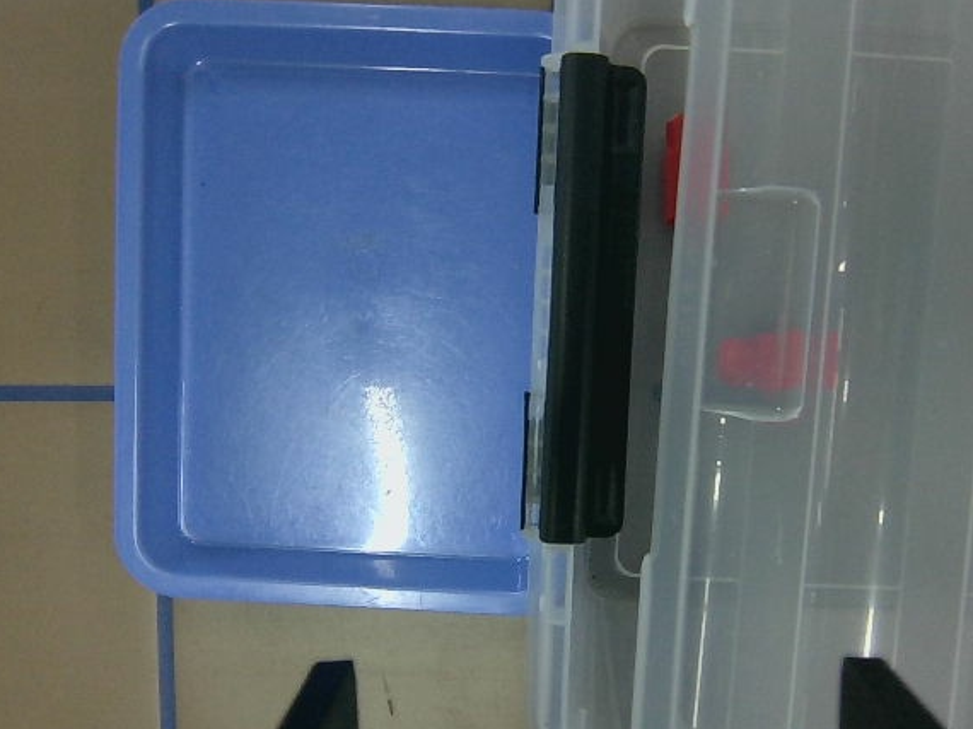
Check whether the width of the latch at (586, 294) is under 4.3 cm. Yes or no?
yes
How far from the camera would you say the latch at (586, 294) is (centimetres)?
Roughly 28.9 cm.
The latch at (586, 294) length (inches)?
I'd say 7.0 in.
